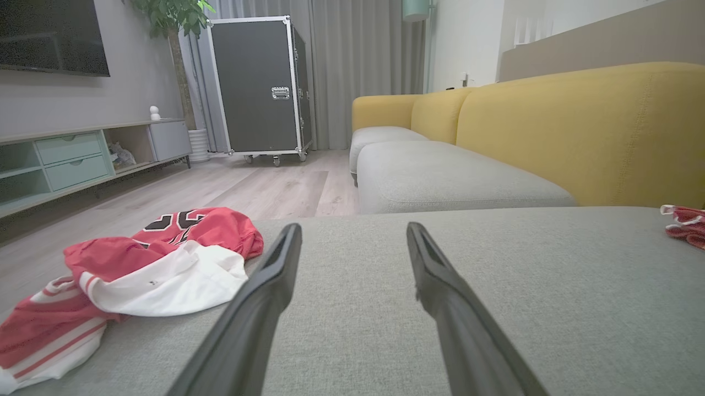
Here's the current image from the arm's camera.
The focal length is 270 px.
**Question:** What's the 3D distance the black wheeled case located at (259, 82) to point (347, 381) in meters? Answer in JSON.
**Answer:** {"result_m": 2.72}

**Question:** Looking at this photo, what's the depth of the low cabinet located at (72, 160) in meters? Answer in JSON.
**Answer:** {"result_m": 1.55}

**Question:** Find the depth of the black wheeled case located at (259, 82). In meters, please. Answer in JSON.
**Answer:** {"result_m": 2.44}

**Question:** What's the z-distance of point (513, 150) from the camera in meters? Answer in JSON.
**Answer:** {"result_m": 1.09}

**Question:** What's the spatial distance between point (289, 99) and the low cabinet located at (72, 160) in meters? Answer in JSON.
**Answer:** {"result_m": 1.64}

